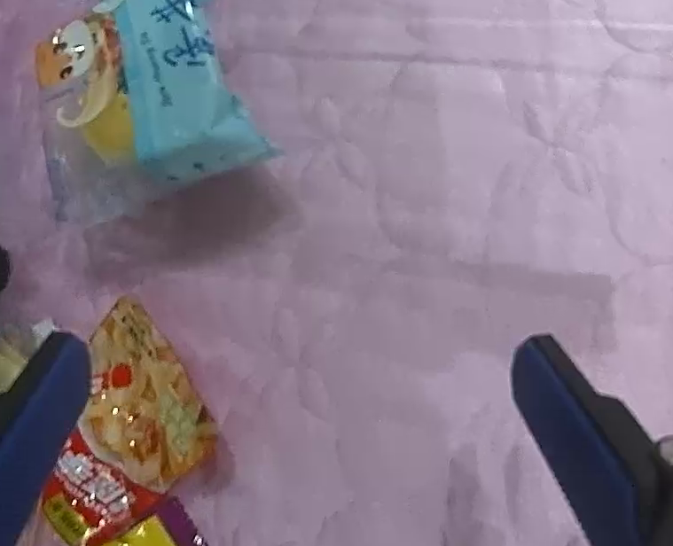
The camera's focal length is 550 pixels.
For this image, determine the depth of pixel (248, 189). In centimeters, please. 17.0 cm
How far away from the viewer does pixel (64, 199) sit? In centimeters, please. 16.6 cm
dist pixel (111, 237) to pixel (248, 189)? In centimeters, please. 5.5 cm
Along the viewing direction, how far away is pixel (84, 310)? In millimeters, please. 176 mm
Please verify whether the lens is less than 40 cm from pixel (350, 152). yes
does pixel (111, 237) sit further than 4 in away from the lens yes
